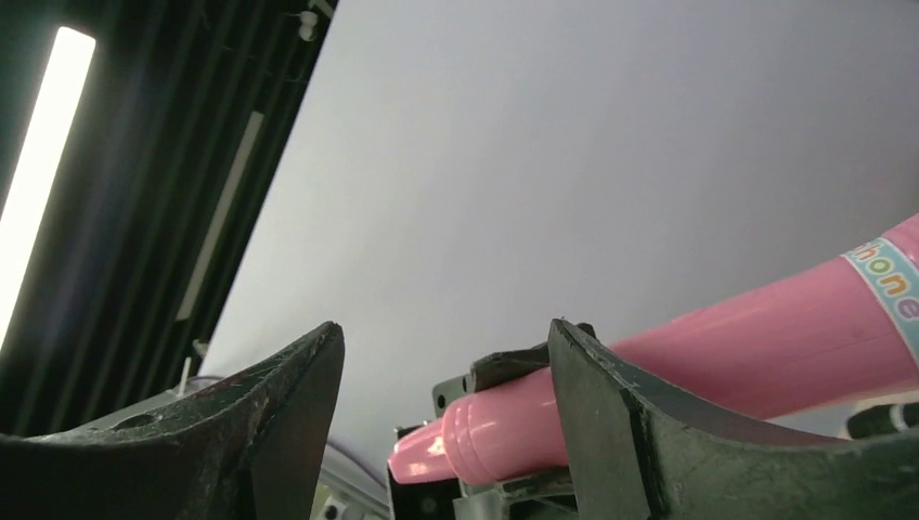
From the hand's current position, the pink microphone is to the right.
